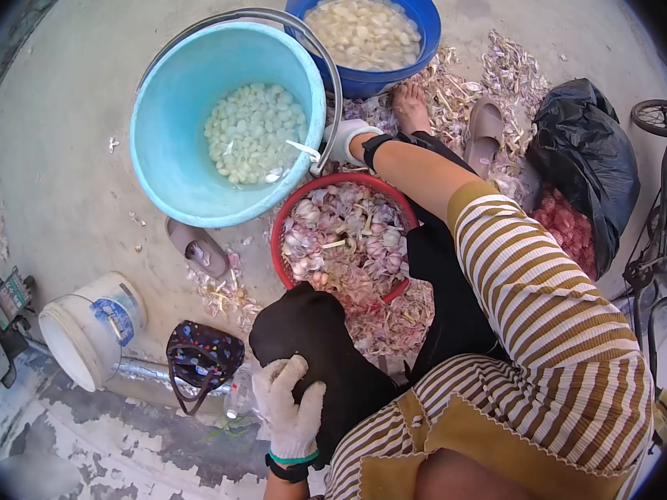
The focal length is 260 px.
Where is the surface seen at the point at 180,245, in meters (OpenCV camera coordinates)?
(-0.404, -0.013, 0.593)

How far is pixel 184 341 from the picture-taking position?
0.647 m

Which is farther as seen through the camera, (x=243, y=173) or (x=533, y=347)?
(x=243, y=173)

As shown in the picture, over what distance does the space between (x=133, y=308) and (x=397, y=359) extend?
35.58 inches

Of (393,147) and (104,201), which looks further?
(104,201)

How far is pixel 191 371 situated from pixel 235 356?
0.173 meters

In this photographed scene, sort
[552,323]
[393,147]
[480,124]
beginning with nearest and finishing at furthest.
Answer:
[552,323] < [393,147] < [480,124]

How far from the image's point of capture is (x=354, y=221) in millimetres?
590

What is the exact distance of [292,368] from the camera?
27.2 cm

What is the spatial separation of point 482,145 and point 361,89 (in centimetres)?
33.9

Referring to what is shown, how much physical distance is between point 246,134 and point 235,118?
5.0 centimetres

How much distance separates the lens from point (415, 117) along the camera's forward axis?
49.6 cm

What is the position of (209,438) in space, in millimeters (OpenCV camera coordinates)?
(-456, 708, 684)

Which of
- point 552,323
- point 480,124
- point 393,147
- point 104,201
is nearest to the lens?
point 552,323

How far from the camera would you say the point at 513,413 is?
117mm

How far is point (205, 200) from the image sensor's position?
43.0 cm

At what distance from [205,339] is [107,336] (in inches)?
12.70

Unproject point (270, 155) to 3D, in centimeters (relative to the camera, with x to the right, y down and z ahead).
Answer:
(-14.0, -21.4, 53.9)

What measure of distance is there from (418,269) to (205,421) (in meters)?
1.002

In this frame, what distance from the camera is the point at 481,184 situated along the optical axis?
0.212 metres

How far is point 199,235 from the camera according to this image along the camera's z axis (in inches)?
24.55

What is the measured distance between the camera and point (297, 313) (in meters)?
0.328
